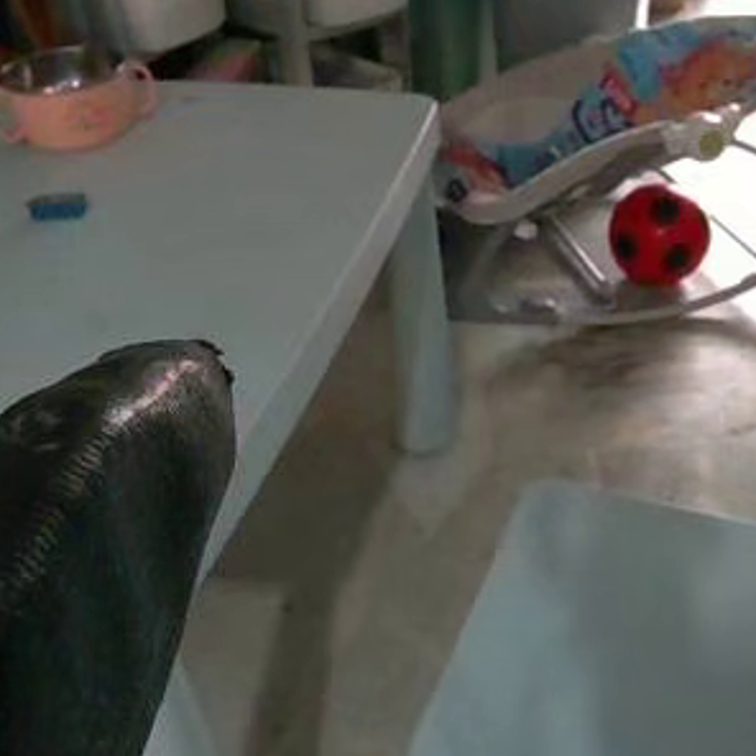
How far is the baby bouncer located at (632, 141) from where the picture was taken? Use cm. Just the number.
134.3
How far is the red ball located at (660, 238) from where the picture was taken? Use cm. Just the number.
143.2
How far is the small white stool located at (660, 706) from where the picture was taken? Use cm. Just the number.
64.2
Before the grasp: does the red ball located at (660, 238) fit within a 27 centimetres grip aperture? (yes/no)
yes
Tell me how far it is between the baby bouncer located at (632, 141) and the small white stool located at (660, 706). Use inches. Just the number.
33.5
